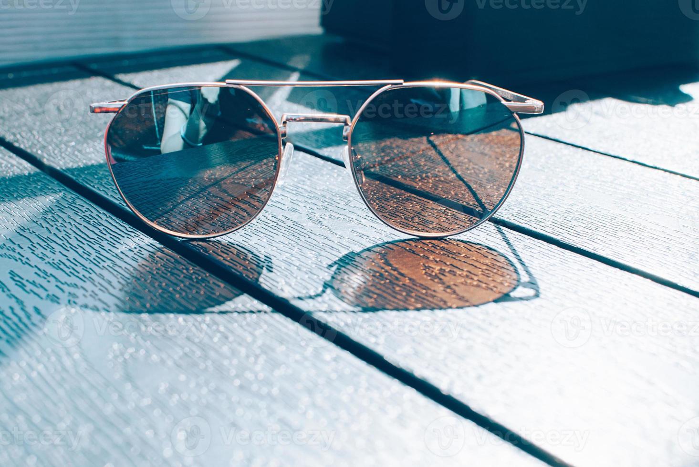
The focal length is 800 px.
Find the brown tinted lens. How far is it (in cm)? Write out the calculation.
Pixel: (195, 157)
Opposite edges: (107, 147), (276, 167)
Span in the image = √((276 − 107)² + (167 − 147)²) = 170 px
Actual span ≈ 5.3 cm
Depth = focal length × actual span / span in the image = 800 × 5.3 / 170 = 24.9 cm
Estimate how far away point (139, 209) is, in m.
0.241
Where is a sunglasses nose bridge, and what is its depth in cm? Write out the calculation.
Pixel: (316, 120)
Opposite edges: (282, 121), (351, 121)
Span in the image = 351 − 282 = 69 px
Actual span ≈ 2.2 cm
Depth = focal length × actual span / span in the image = 800 × 2.2 / 69 = 25.5 cm
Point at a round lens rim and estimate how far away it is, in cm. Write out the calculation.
Pixel: (193, 85)
Opposite edges: (109, 174), (280, 137)
Span in the image = √((280 − 109)² + (174 − 137)²) = 175 px
Actual span ≈ 5.3 cm
Depth = focal length × actual span / span in the image = 800 × 5.3 / 175 = 24.2 cm
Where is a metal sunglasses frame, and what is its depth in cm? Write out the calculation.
Pixel: (330, 118)
Opposite edges: (107, 146), (540, 111)
Span in the image = √((540 − 107)² + (146 − 111)²) = 434 px
Actual span ≈ 13.7 cm
Depth = focal length × actual span / span in the image = 800 × 13.7 / 434 = 25.3 cm
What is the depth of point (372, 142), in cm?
26.6
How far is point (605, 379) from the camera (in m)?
0.187
